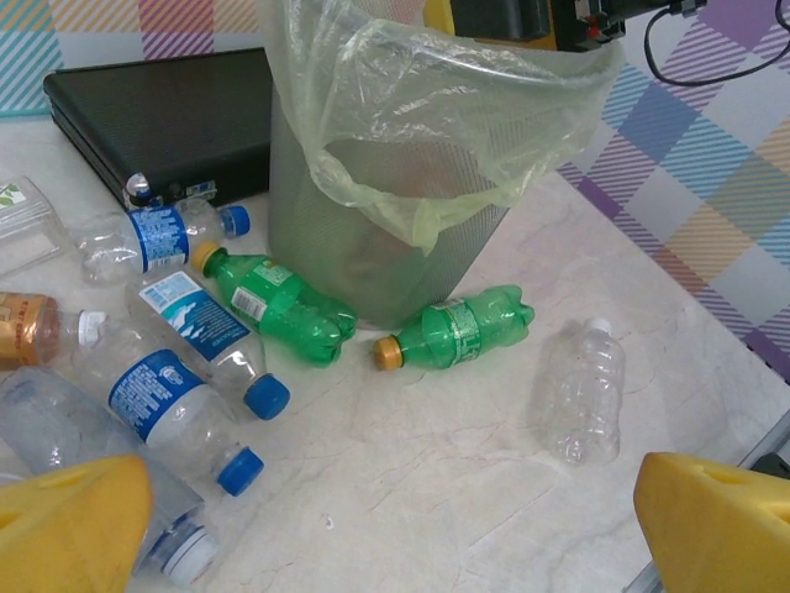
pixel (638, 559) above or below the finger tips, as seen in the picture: Below.
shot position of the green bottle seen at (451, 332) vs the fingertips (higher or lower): Higher.
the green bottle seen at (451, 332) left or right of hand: Right.
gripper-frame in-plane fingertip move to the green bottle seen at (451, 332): 0.057 m to the right and 0.149 m down.
